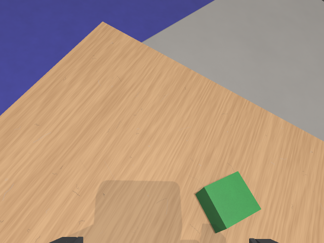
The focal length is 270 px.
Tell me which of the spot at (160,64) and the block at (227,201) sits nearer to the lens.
block at (227,201)
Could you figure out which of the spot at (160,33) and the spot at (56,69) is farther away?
spot at (160,33)
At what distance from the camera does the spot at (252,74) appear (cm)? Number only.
31.9
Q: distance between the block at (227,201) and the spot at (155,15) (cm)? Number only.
139.7
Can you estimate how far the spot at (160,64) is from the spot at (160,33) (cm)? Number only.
5.1
